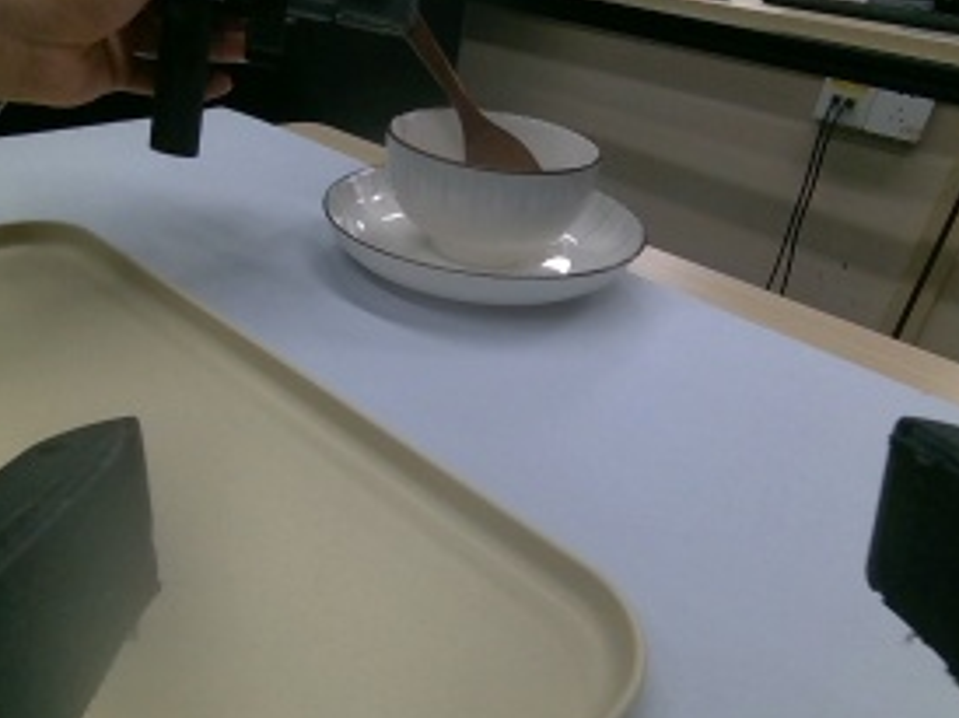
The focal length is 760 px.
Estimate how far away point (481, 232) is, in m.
0.39
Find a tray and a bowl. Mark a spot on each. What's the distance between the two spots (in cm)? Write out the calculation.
Tray: at (386, 656), depth: about 20.9 cm
Bowl: at (491, 215), depth: about 37.5 cm
Gap across the image: about 16.5 cm
Depth gap = 37.5 - 20.9 = 16.6 cm
Distance = sqrt(gap across the image^2 + depth gap^2) = sqrt(16.5^2 + 16.6^2) = 23.4 cm
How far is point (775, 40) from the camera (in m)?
1.07
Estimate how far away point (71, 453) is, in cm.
7.7
